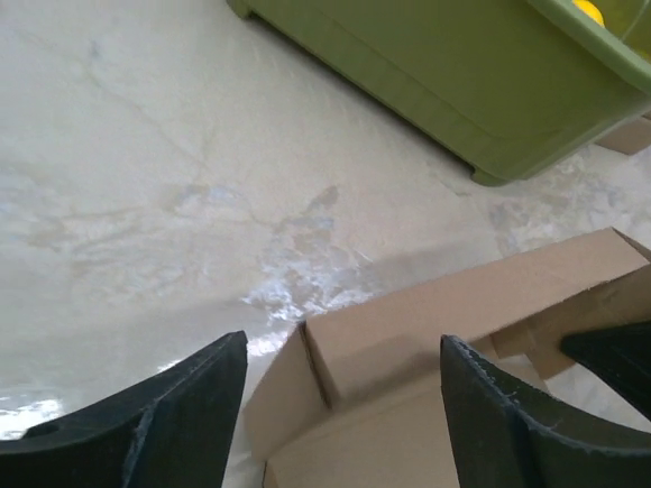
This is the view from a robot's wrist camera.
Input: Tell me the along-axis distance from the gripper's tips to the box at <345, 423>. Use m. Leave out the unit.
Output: 0.030
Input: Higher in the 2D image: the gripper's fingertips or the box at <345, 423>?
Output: the gripper's fingertips
